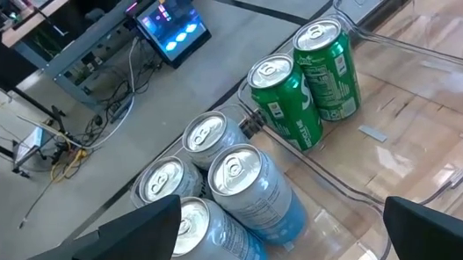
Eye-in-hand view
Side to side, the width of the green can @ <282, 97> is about 59 mm.
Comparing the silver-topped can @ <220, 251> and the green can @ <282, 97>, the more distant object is the green can.
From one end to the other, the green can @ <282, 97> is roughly 127 mm.
